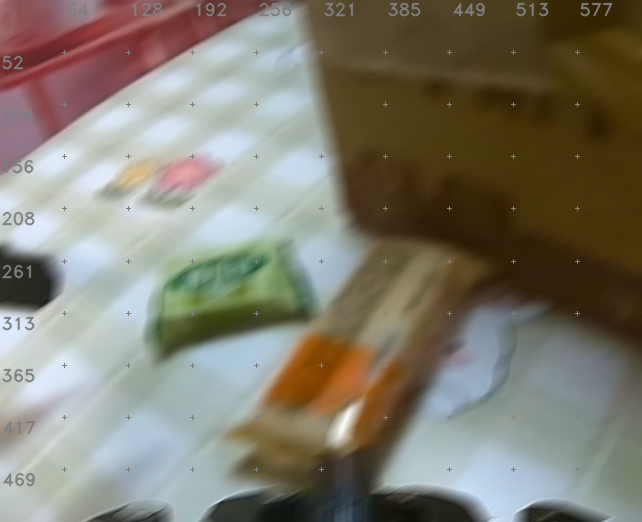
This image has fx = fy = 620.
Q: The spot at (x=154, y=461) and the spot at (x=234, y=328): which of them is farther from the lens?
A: spot at (x=234, y=328)
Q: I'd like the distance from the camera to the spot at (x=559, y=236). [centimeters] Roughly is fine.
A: 23
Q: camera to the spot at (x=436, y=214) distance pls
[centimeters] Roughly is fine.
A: 28
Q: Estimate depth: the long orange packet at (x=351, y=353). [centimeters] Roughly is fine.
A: 23
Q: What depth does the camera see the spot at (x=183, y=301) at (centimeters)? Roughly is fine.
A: 29
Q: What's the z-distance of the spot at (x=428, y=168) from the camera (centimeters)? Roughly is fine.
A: 26
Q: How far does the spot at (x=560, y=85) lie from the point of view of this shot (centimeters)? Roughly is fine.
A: 19
